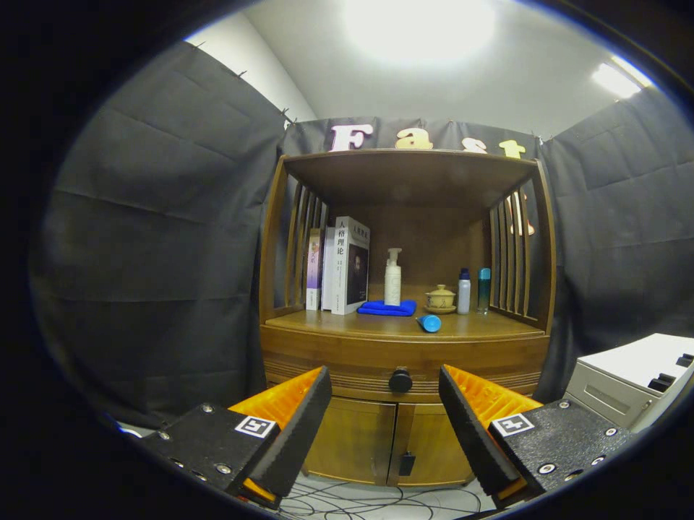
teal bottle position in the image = (484, 289)
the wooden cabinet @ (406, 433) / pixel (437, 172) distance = 24.8 in
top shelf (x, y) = (410, 163)
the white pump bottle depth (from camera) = 24.3 in
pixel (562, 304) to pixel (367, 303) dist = 44.6 in
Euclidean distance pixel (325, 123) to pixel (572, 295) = 74.8 in
